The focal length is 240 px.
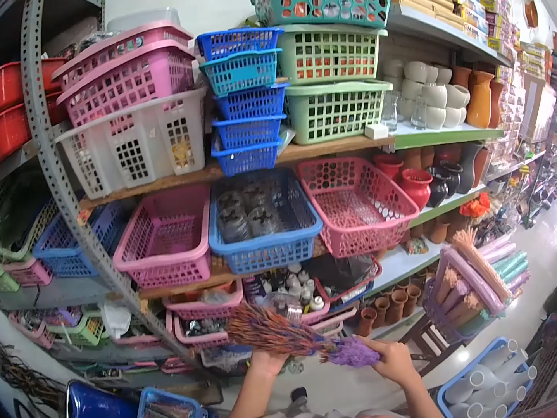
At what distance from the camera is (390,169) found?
2.832ft

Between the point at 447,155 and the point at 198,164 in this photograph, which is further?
the point at 447,155

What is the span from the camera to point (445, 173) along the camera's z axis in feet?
2.767

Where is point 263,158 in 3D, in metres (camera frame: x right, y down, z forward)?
(-0.029, -0.094, 0.437)

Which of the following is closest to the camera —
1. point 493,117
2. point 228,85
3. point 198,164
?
point 228,85

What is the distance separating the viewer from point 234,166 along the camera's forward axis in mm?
432

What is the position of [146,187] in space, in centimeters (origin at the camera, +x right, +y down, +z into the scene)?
(-28.3, -4.2, 45.0)

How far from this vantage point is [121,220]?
2.556 ft

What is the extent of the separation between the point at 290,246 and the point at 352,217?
0.318 m

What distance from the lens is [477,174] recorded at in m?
0.919

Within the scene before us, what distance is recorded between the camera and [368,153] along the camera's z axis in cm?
95.8

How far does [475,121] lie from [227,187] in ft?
3.615

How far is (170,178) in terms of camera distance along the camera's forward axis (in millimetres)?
460

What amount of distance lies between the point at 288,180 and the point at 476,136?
2.916 ft

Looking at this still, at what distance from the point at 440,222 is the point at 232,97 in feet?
4.367

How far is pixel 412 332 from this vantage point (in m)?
0.966

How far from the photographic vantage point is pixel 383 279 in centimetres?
100.7

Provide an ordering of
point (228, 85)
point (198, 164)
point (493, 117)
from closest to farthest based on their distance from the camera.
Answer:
point (228, 85) < point (198, 164) < point (493, 117)

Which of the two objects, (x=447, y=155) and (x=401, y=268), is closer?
(x=447, y=155)

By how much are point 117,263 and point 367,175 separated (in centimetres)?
95.7

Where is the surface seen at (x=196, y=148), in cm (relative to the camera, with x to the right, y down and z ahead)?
(-16.5, -11.8, 44.5)

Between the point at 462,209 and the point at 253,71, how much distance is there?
1.245m
